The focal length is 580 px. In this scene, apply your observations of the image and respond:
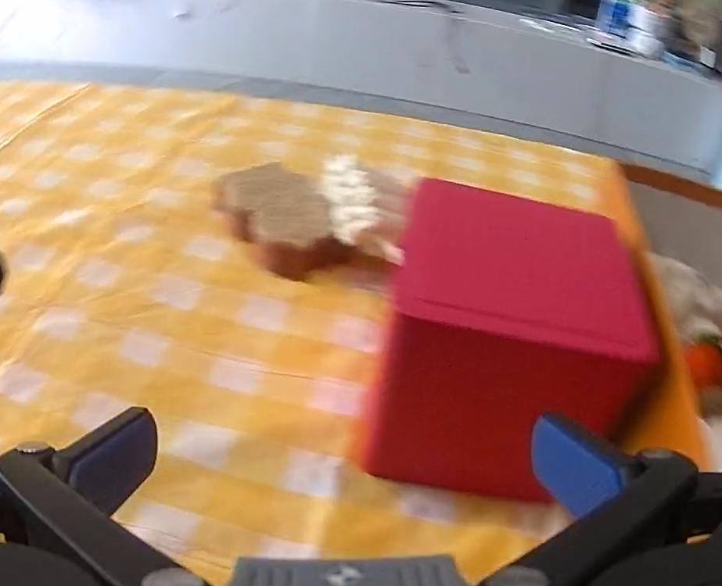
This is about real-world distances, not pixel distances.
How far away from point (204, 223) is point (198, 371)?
15.4cm

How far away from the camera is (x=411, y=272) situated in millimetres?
246

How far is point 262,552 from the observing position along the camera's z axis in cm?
25.5

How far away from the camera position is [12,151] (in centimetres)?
51.6

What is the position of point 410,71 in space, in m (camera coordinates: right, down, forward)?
(0.150, -0.666, 1.681)

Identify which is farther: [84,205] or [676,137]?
[676,137]

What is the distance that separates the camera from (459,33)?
1.584 metres

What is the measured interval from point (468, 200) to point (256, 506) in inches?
7.39

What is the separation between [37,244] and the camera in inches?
16.04

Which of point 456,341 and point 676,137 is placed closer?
point 456,341

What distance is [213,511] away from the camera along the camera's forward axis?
0.881 ft

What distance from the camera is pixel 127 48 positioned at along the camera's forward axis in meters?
1.756

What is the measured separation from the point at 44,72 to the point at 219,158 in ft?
5.577

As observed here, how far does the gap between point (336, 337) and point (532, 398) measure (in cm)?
15.6

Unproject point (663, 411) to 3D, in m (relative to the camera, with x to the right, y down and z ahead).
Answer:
(0.128, 0.051, 0.222)

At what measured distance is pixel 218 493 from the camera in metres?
0.277

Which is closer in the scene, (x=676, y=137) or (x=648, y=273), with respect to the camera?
(x=648, y=273)

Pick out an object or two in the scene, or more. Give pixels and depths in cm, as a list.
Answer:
- sponge (281, 217): 41.6 cm
- red cube (504, 336): 22.5 cm
